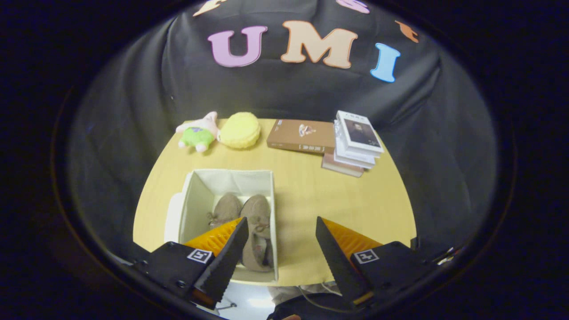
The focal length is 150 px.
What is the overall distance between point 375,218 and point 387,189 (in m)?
0.165

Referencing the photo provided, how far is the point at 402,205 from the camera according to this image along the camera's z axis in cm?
44.8

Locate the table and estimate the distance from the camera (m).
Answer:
(311, 195), 0.464 m

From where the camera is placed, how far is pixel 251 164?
526 mm

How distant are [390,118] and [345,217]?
0.866m

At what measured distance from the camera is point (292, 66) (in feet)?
1.858

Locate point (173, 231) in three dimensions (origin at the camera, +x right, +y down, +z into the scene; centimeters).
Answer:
(-37.5, 24.7, 31.6)

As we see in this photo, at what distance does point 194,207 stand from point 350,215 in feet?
1.516

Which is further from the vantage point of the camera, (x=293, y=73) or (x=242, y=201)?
(x=293, y=73)

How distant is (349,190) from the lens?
1.592ft

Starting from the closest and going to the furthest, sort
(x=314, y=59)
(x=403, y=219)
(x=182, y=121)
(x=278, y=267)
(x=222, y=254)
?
(x=222, y=254) < (x=278, y=267) < (x=403, y=219) < (x=314, y=59) < (x=182, y=121)

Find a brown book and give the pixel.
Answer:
[302, 135]

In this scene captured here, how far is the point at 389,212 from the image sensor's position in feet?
1.410

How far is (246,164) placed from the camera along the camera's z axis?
0.524 metres

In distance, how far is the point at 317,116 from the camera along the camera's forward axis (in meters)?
0.841

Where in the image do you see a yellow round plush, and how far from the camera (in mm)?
[240,130], 519 mm

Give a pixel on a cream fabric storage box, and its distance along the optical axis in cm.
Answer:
(195, 195), 31.0 cm

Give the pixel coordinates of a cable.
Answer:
[312,302]

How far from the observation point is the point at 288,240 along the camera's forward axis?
1.202ft

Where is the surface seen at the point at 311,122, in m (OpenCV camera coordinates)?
(0.110, -0.222, 0.630)

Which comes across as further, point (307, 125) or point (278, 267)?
point (307, 125)

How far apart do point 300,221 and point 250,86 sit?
2.492 feet
